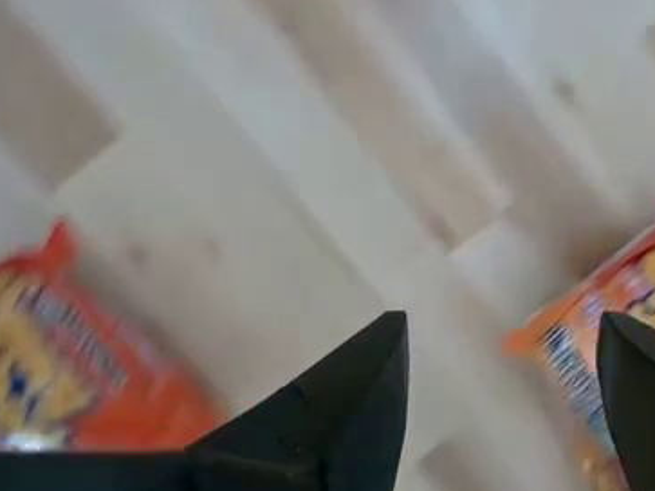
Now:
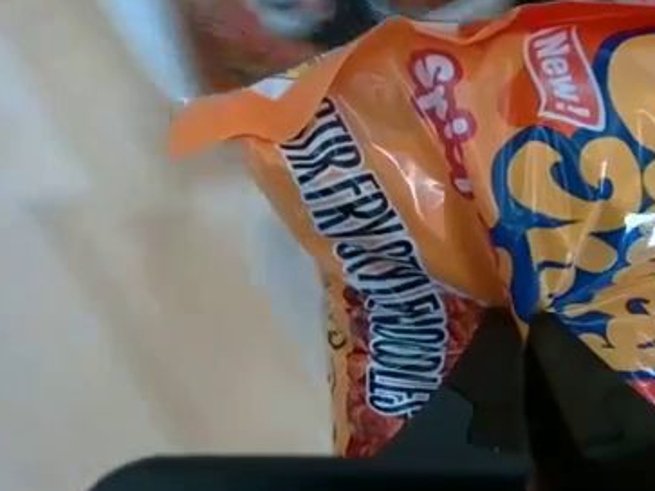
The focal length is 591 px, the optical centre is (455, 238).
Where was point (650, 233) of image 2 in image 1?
out of view
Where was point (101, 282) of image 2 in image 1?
out of view
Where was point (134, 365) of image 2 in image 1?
out of view
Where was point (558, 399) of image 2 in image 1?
on the gripper
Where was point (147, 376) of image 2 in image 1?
out of view
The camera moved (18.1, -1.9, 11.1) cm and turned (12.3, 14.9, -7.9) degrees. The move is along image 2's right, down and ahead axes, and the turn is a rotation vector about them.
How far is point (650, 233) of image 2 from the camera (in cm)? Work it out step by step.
In image 1: out of view, so can't triangulate
Estimated depth ~ 10.4 cm
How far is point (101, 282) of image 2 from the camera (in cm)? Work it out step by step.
In image 1: out of view, so can't triangulate
Estimated depth ~ 23.9 cm
